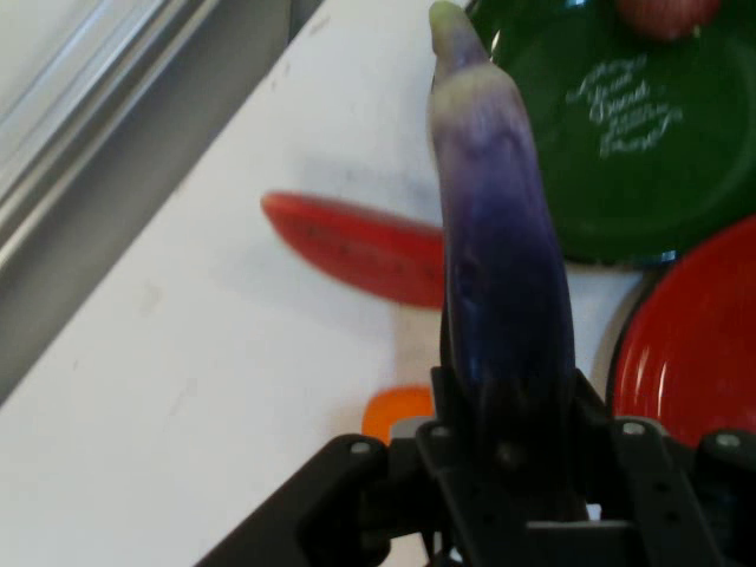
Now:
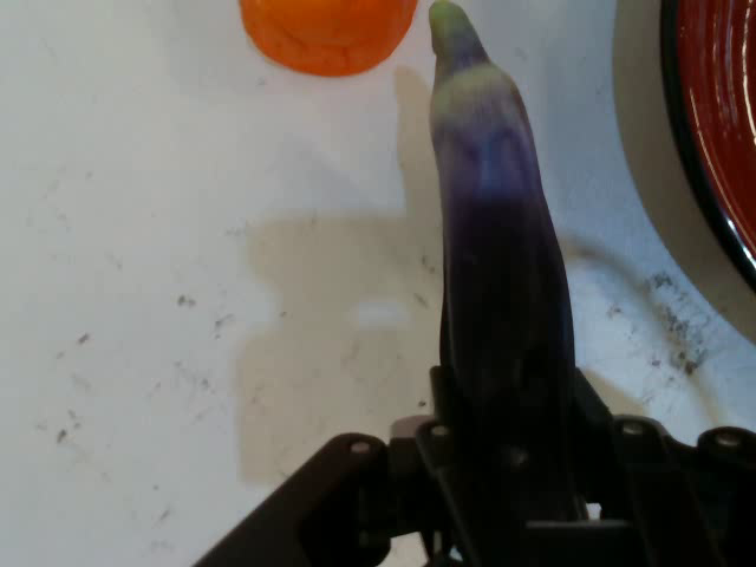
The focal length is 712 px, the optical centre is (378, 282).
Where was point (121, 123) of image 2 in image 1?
hidden
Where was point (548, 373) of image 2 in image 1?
moved
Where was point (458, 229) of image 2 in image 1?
moved
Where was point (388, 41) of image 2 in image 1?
hidden
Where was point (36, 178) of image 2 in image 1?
out of view
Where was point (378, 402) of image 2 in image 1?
out of view
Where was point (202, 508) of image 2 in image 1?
out of view
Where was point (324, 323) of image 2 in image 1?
out of view
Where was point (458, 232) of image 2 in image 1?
moved
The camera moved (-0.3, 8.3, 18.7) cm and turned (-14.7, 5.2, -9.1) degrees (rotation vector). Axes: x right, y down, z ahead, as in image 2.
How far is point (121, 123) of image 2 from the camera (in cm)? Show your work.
In image 1: hidden, so can't triangulate
Estimated depth ≈ 26.9 cm
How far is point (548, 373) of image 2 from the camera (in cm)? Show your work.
In image 1: it moved, so can't triangulate
Estimated depth ≈ 15.7 cm
